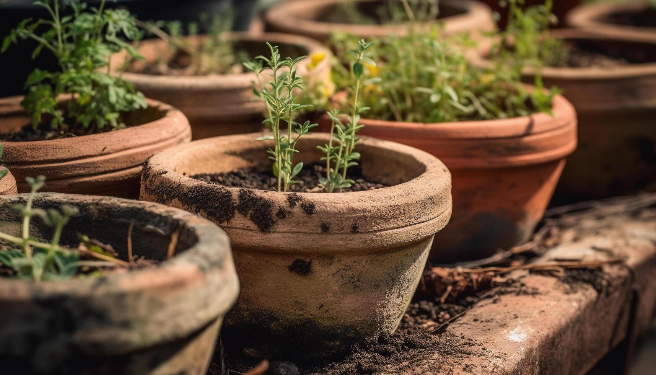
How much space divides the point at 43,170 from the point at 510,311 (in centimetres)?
152

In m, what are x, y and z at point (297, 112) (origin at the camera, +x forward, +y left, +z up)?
(2.41, 0.12, 0.29)

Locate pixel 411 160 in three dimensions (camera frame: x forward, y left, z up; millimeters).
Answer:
(2012, -268, 85)

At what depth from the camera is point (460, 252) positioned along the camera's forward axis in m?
2.49

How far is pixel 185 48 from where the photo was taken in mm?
3219

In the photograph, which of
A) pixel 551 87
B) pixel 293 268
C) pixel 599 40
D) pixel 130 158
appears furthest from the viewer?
pixel 599 40

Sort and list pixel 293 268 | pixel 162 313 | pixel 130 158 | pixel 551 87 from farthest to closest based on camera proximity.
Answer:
pixel 551 87
pixel 130 158
pixel 293 268
pixel 162 313

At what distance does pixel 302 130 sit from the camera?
1736mm

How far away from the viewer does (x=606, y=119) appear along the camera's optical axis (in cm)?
312

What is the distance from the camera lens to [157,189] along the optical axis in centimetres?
167

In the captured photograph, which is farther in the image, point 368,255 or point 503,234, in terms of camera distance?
point 503,234

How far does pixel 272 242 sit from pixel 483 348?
72 centimetres

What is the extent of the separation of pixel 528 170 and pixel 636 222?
36.7 inches

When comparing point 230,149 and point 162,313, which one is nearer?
point 162,313

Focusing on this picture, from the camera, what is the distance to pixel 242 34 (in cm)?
364

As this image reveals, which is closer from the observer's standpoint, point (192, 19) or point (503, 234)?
point (503, 234)

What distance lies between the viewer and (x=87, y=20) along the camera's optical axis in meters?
2.09

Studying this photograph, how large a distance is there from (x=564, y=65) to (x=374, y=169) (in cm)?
210

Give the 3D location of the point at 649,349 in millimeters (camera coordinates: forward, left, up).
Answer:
(3441, -1764, -888)

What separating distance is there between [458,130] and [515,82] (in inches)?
27.6

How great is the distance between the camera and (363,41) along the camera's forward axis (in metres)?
1.76

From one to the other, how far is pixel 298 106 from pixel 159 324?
78cm

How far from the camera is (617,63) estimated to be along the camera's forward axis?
3.73 m
